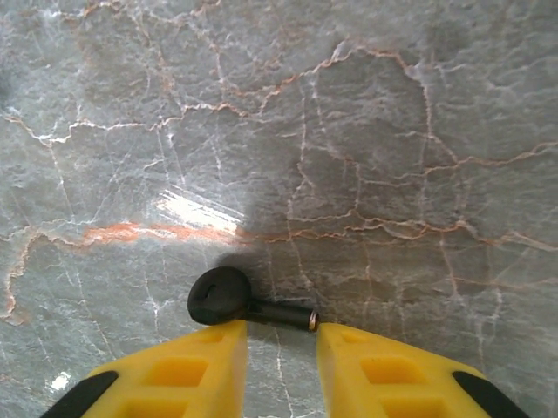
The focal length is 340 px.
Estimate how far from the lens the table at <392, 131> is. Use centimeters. approximately 7.0 centimeters
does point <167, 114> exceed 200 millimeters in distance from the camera nope
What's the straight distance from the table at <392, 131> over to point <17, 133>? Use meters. approximately 0.101 meters
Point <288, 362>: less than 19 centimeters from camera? yep
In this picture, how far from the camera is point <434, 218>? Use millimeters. approximately 73 millimeters
